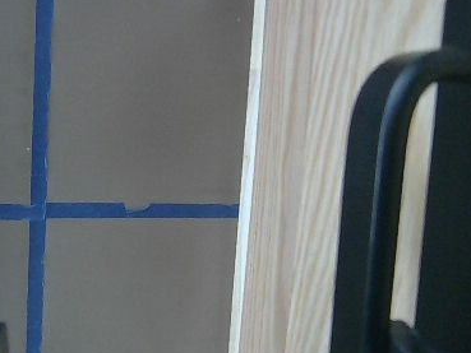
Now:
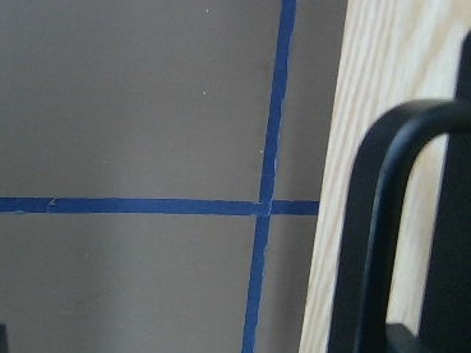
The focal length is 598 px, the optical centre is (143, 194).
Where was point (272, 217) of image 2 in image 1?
[48, 221]
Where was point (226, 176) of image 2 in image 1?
out of view
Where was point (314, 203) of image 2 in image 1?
[95, 204]
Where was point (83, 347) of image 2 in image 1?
out of view
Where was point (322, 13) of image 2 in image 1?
out of view
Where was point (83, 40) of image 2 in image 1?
out of view
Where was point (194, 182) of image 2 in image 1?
out of view
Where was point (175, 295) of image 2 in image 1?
out of view
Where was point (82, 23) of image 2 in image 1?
out of view
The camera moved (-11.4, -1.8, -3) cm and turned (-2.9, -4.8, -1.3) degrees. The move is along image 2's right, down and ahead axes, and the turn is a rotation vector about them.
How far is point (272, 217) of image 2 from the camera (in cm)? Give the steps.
In image 1: (48, 221)
Lens distortion: small
Without the rotation = (48, 221) rotated by (2.9, 4.8, 1.3) degrees = (99, 189)
Shift in x = 99 - 272 = -173 px
Pixels from centre = 99 - 143 = -44 px
Depth = (focal length × move right - pixels from centre × move ahead) / shift = (598 × (-11.4) - (-44) × (-3)) / (-173) = (-6817.2 - 132) / (-173) = -6949.2 / (-173) = 40.2 cm
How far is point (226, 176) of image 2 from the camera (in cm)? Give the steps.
In image 1: out of view, so can't triangulate
Depth by eye ≈ 38.7 cm
